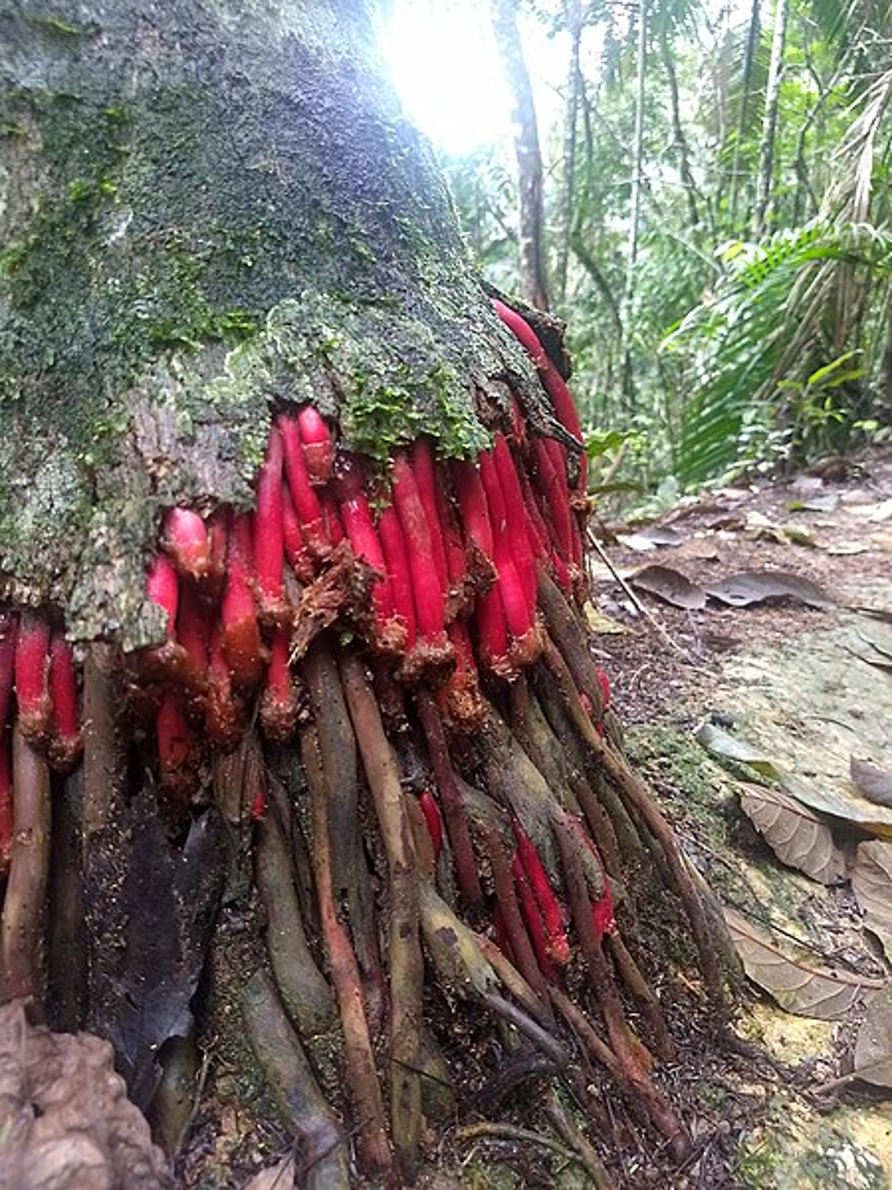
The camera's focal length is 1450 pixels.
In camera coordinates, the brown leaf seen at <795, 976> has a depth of 0.83 metres.
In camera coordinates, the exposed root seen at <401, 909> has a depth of 0.69 metres.
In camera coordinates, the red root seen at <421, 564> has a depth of 0.71 metres.
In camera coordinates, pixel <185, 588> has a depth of 0.66 metres.
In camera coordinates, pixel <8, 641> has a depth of 0.68 metres.
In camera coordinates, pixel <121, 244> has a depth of 0.71 metres.
